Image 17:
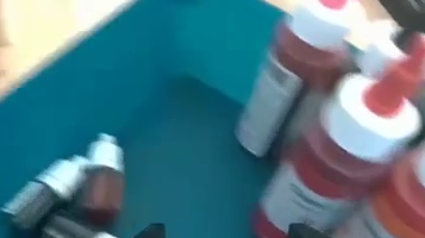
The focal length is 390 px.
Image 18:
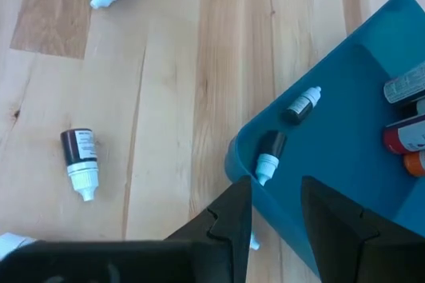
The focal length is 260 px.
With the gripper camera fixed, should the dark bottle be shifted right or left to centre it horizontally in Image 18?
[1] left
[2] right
1
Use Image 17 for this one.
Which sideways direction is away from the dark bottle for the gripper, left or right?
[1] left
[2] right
2
